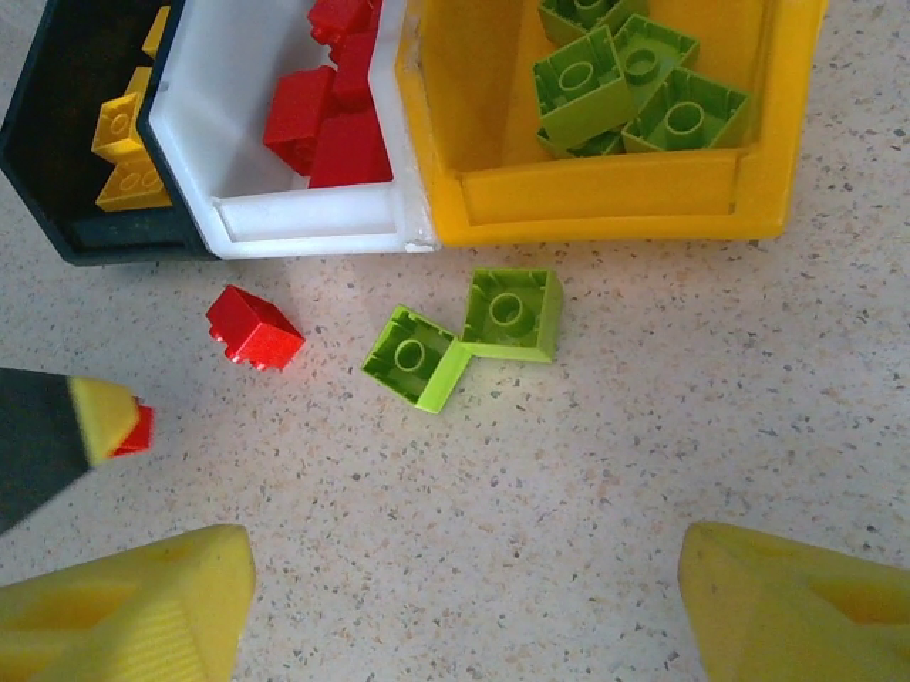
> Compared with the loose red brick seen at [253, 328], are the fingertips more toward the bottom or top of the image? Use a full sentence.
The fingertips are nearer the bottom of the image than the loose red brick seen at [253, 328].
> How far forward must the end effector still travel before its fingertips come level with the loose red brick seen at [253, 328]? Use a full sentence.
Looking down the gripper's axis, the fingertips are behind the loose red brick seen at [253, 328] by 0.154 metres.
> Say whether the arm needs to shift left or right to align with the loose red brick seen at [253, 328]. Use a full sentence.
In this image, the loose red brick seen at [253, 328] sits on the gripper's left.
